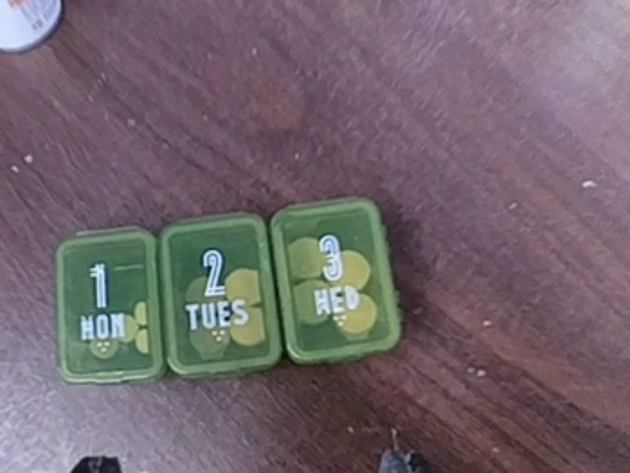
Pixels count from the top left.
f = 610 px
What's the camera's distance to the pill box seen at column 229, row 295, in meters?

Approximately 0.151 m.

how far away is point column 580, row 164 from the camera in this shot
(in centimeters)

Approximately 18.9 cm.

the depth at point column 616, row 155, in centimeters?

Approximately 19.0 cm.

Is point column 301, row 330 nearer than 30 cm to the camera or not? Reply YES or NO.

YES.

